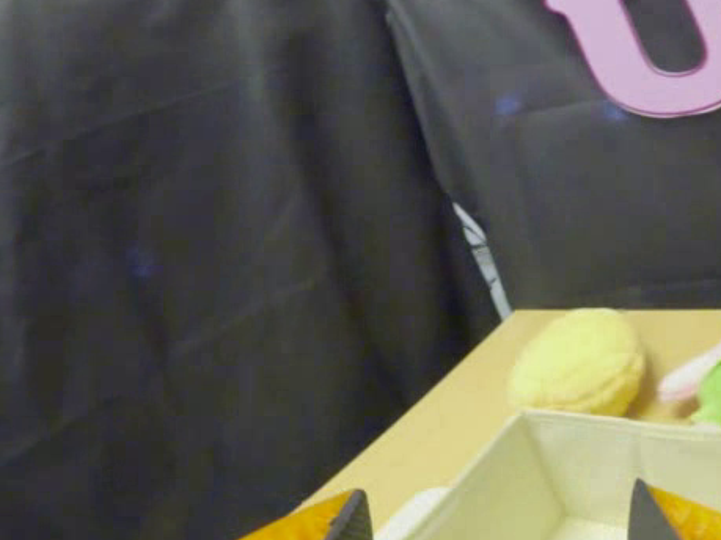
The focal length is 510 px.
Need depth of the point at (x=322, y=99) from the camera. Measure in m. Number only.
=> 0.864
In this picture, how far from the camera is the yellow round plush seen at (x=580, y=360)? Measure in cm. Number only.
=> 50.7
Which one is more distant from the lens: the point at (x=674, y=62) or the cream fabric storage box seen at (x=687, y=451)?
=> point at (x=674, y=62)
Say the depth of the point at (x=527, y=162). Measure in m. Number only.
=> 0.875
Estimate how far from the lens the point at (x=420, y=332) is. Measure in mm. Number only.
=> 936
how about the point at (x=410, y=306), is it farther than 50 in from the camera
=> No
